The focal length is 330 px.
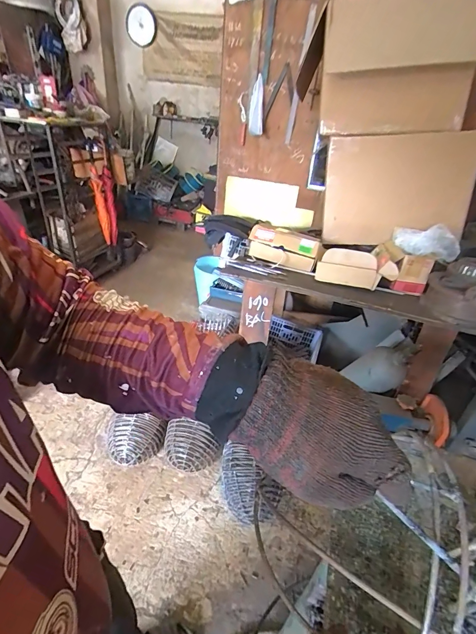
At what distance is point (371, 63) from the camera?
1.02m

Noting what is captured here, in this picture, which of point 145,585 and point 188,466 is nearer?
point 145,585

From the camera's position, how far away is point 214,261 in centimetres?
224.1

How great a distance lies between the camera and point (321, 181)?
1.99 m

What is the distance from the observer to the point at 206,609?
1.00 meters

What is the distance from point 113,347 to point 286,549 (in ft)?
4.00

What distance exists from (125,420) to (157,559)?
0.52 m

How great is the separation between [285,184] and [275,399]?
6.556 ft

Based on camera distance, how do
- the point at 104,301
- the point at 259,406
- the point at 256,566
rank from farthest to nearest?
the point at 256,566, the point at 104,301, the point at 259,406

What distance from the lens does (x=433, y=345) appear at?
1.13m

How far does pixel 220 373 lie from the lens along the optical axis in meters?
0.23

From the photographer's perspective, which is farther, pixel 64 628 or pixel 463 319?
pixel 463 319

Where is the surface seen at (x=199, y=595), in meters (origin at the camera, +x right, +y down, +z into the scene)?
(-0.117, 0.852, 1.022)

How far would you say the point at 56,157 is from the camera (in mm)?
2013

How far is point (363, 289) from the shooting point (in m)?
1.16

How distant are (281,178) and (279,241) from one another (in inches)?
37.21

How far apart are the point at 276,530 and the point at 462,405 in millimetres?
912

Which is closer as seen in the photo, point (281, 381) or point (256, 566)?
point (281, 381)

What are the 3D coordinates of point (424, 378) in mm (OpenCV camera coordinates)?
(677, 224, 1210)

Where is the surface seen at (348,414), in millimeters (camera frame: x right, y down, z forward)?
(74, 66, 224)

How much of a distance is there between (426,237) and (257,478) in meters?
1.04

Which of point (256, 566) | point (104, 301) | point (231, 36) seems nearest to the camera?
point (104, 301)

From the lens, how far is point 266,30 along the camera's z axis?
150.1 centimetres
